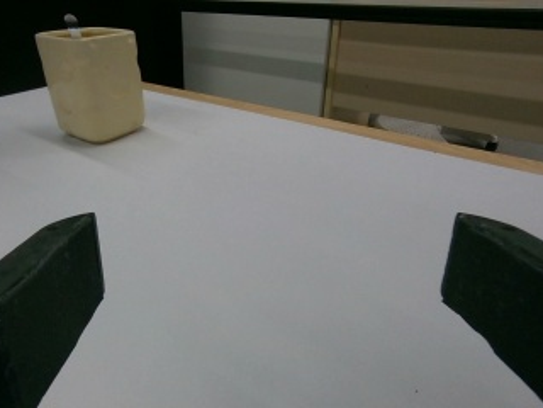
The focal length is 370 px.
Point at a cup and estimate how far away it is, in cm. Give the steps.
Pixel: (92, 77)
Edge pixels: (49, 90), (140, 78)
Apparent span = sqrt((140 - 49)^2 + (90 - 78)^2) = 92 px
Real span: about 9.7 cm
Distance = focal length * real span / apparent span = 370 * 9.7 / 92 = 39.0 cm
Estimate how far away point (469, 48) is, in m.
1.136
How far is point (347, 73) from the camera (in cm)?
139.8
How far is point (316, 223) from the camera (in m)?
0.271
